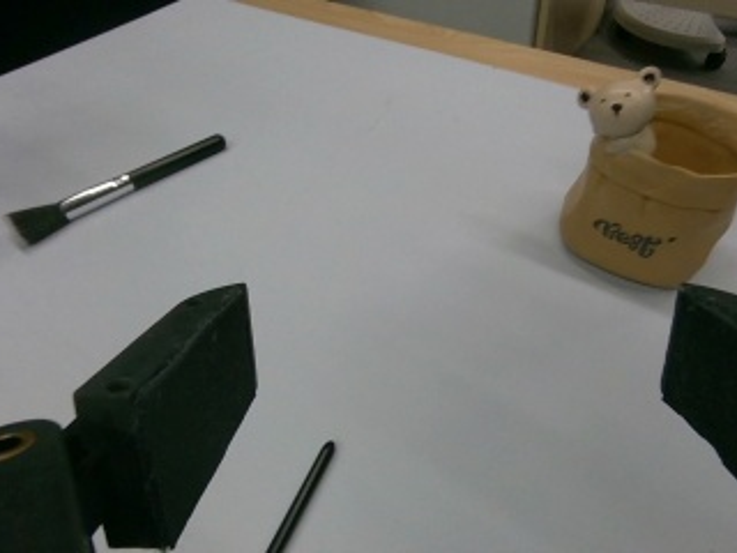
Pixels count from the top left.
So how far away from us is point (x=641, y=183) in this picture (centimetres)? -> About 21.9 cm.
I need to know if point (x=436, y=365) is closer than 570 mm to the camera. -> Yes.
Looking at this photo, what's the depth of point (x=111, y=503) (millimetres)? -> About 67 mm.
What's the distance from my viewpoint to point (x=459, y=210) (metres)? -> About 0.317 m.
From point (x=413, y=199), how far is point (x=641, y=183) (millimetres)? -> About 145 mm.
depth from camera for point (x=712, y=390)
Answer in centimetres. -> About 7.8 cm.
